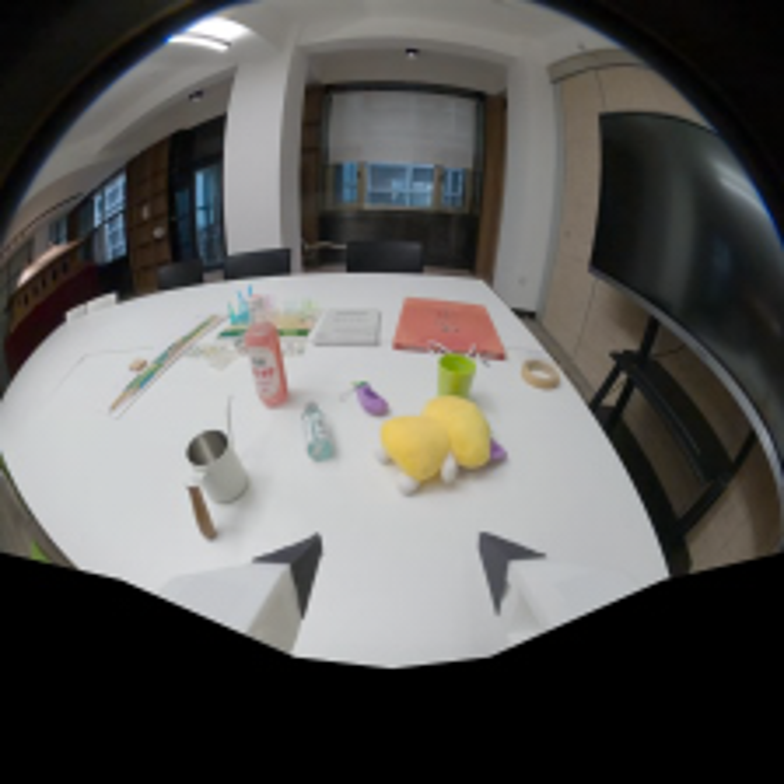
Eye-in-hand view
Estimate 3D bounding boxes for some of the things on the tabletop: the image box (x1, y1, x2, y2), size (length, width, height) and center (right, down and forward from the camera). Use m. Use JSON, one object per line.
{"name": "yellow plush toy", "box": [378, 396, 508, 494], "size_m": [0.175, 0.113, 0.088], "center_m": [0.080, 0.083, 0.449]}
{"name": "clear plastic bottle", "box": [301, 402, 332, 462], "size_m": [0.096, 0.043, 0.042], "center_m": [-0.129, 0.069, 0.495]}

